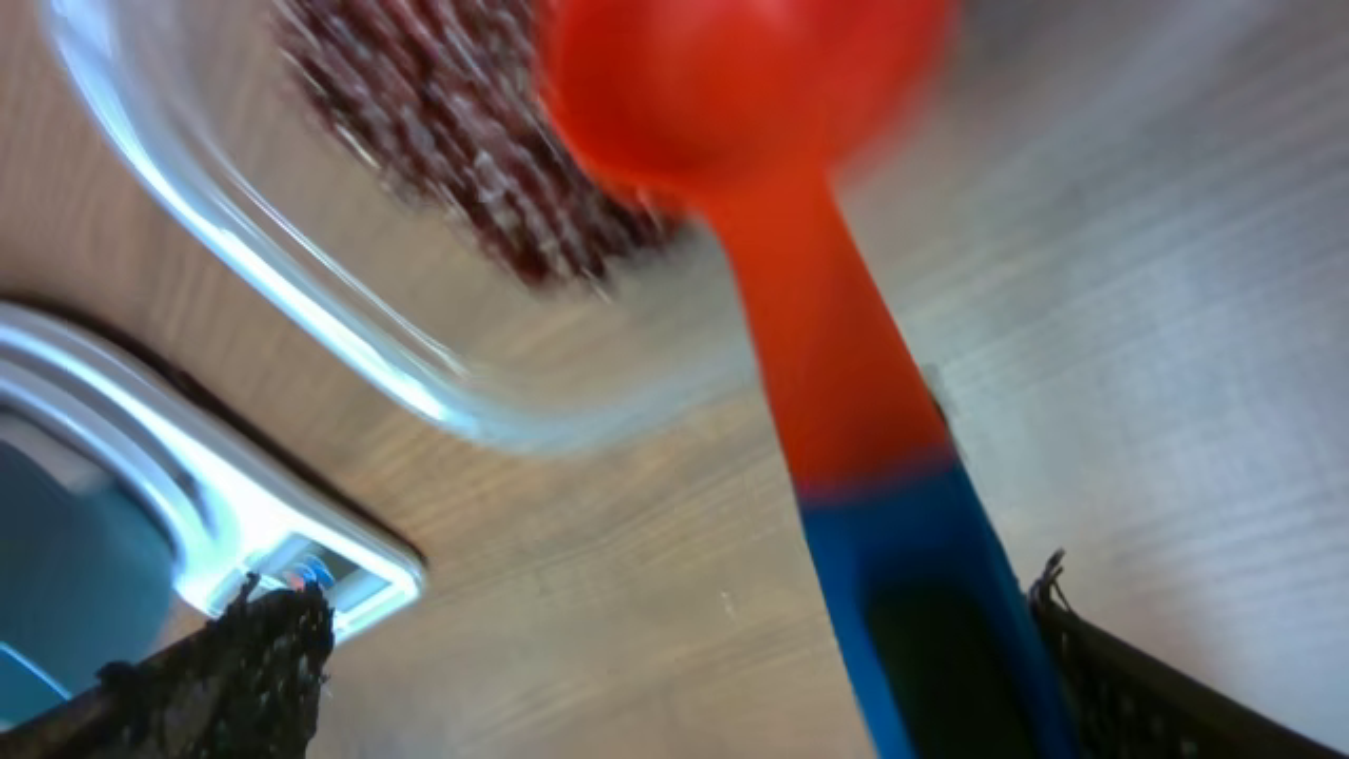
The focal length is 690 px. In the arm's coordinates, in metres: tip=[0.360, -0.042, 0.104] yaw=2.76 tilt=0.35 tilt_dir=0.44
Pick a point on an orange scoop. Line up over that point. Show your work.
Orange scoop: at (713, 95)
Spot straight below the gripper: (774, 250)
Offset right in the picture ≈ -0.010 m
Offset up in the picture ≈ 0.050 m
Picture right, in the arm's axes = (cos(yaw), sin(yaw)) = (cos(2.76), sin(2.76)) = (-0.928, 0.372)
Picture up, in the arm's axes = (-sin(yaw), cos(yaw)) = (-0.372, -0.928)
Move = offset right * picture right + offset up * picture up = -0.010 * (-0.928, 0.372) + 0.050 * (-0.372, -0.928) = (-0.009, -0.050) m
Goal = tip + move = (0.360, -0.042) + (-0.009, -0.050) = (0.351, -0.092) m
Length of the move = sqrt((-0.009)^2 + (-0.050)^2) = 0.051 m
Lined up before moving (within 0.02 m)? 0.051 >= 0.02, so no
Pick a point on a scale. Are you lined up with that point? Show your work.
Scale: at (249, 517)
Spot straight below the gripper: (774, 250)
Offset right in the picture ≈ -0.210 m
Offset up in the picture ≈ -0.146 m
Picture right, in the arm's axes = (cos(yaw), sin(yaw)) = (cos(2.76), sin(2.76)) = (-0.928, 0.372)
Picture up, in the arm's axes = (-sin(yaw), cos(yaw)) = (-0.372, -0.928)
Move = offset right * picture right + offset up * picture up = -0.210 * (-0.928, 0.372) + (-0.146) * (-0.372, -0.928) = (0.249, 0.057) m
Goal = tip + move = (0.360, -0.042) + (0.249, 0.057) = (0.609, 0.015) m
Length of the move = sqrt(0.249^2 + 0.057^2) = 0.255 m
Lined up (within 0.02 m)? 0.255 >= 0.02, so no
